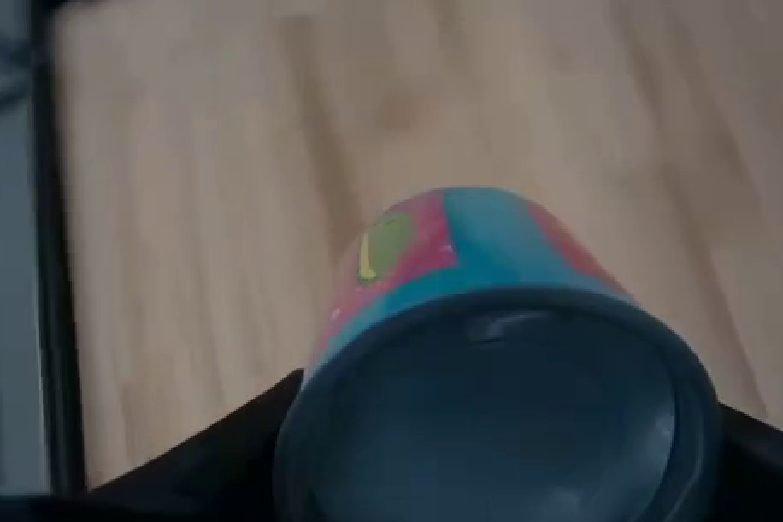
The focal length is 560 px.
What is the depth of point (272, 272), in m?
0.463
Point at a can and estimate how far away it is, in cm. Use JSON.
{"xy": [496, 452], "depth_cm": 9.0}
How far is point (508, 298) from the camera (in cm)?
7.3
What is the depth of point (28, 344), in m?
0.471
